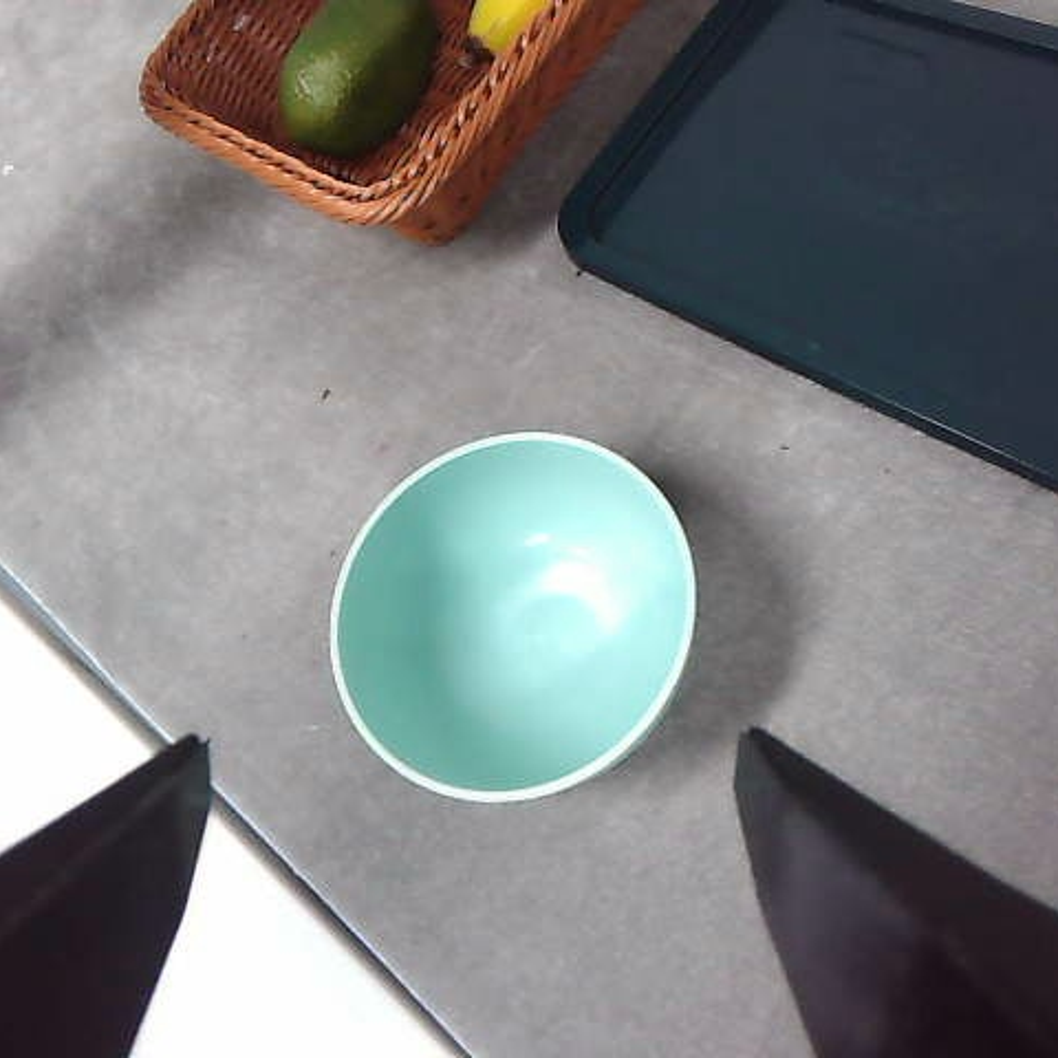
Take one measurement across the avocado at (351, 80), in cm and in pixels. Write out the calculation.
Actual size: about 6.8 cm
Edges: (278, 80), (428, 80)
Size in pixels = 428 - 278 = 150 px
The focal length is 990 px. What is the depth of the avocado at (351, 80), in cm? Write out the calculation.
Distance = focal length * actual size / size in pixels = 990 * 6.8 / 150 = 44.9 cm
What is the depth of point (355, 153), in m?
0.464
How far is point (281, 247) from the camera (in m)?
0.484
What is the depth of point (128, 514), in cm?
45.4
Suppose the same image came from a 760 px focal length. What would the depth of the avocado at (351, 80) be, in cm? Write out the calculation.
Distance = focal length * actual size / size in pixels = 760 * 6.8 / 150 = 34.5 cm
